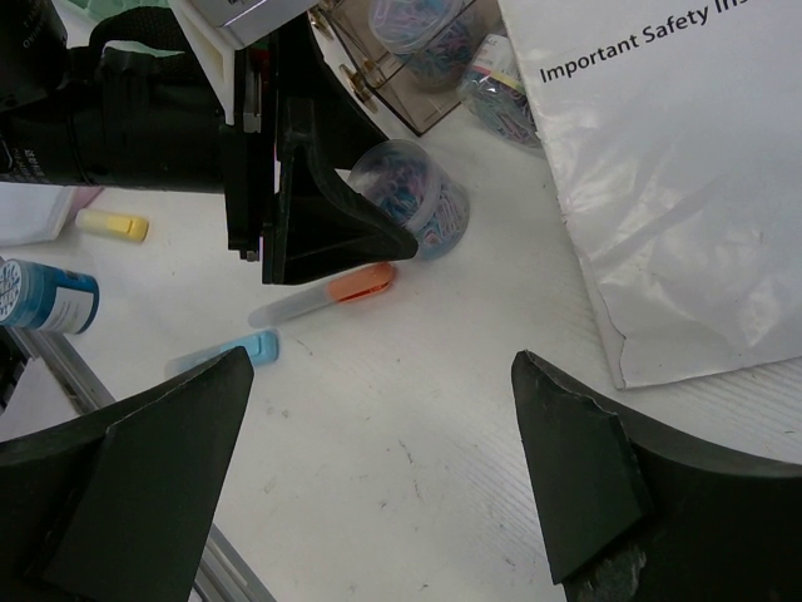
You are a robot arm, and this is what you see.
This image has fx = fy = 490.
Q: Which way is the bagged safety sheet at (677, 188), left or right of the gripper jaws?
A: Right.
